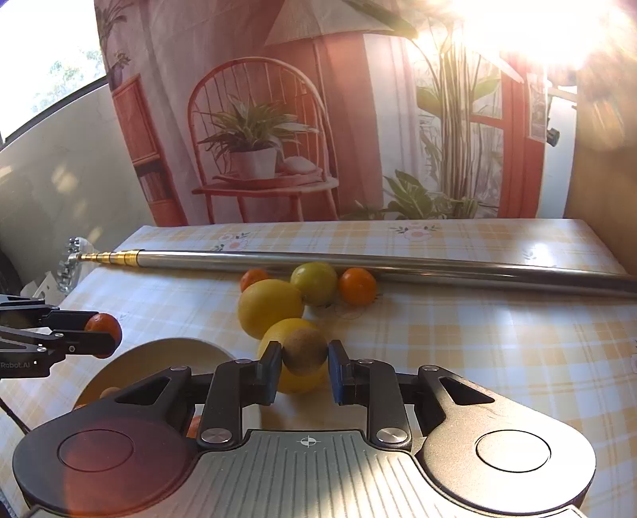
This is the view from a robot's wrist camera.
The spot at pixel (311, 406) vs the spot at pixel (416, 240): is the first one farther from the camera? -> No.
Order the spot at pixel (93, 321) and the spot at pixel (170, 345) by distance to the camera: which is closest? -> The spot at pixel (93, 321).
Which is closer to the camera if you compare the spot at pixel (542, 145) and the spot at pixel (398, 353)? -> The spot at pixel (398, 353).
